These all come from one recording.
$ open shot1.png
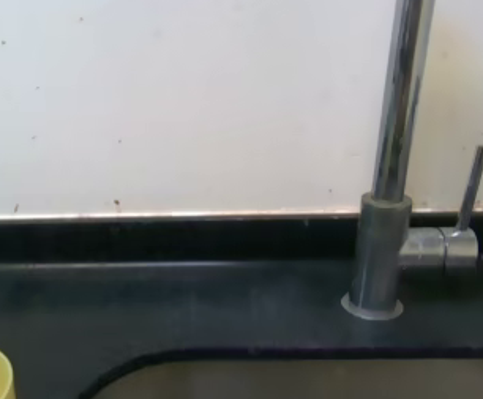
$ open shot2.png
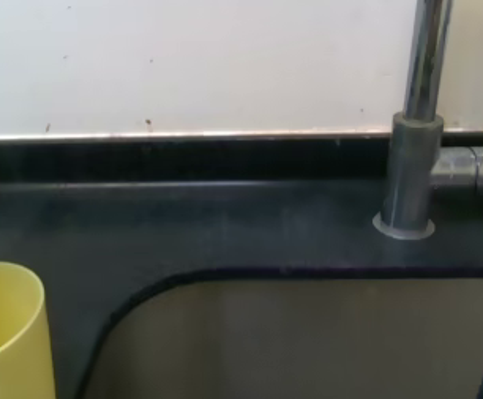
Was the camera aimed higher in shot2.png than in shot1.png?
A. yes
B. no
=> B
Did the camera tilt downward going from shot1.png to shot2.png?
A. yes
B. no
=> A
